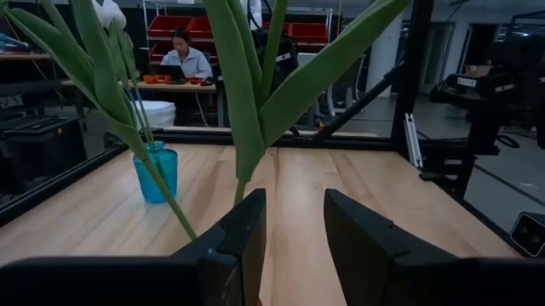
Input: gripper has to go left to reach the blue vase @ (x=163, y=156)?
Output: yes
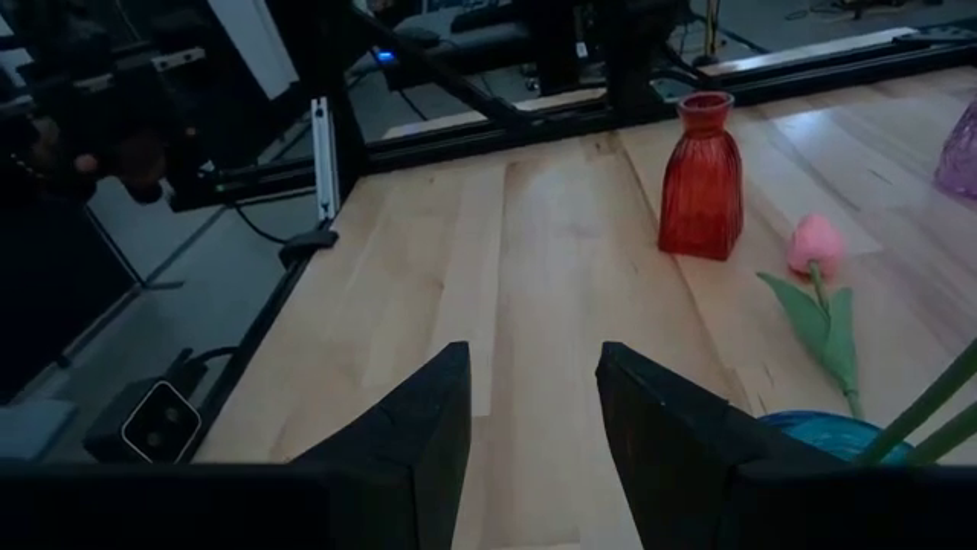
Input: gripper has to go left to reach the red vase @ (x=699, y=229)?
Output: no
